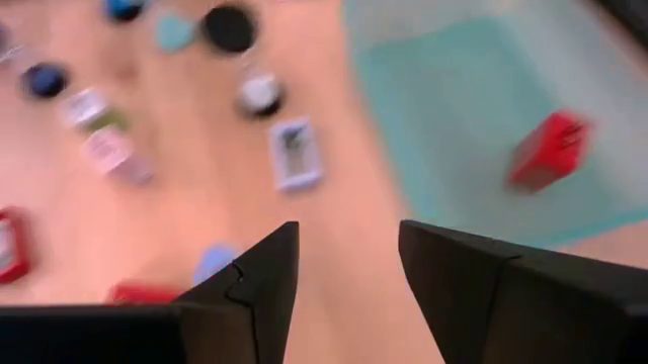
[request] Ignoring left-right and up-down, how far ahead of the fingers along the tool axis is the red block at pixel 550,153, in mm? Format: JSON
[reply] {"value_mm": 138}
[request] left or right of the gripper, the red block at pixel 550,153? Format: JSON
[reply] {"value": "right"}
